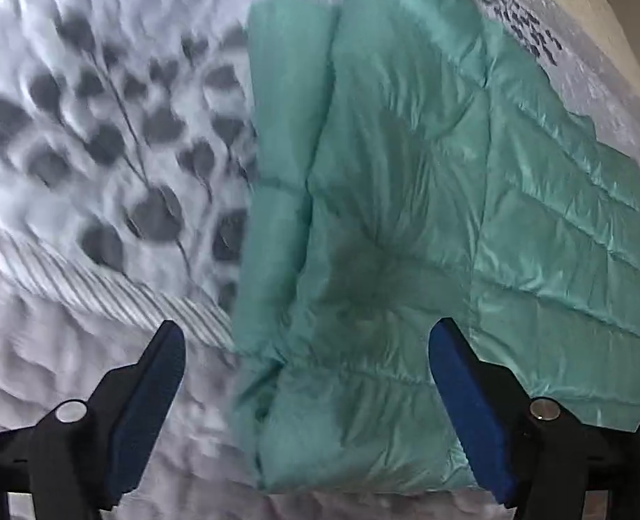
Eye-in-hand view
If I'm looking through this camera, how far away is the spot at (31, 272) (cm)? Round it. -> 13
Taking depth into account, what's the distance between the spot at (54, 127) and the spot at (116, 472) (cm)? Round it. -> 14
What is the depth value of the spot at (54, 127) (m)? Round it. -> 0.15
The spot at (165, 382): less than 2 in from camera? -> No
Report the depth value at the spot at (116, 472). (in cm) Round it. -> 7
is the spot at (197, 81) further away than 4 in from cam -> Yes
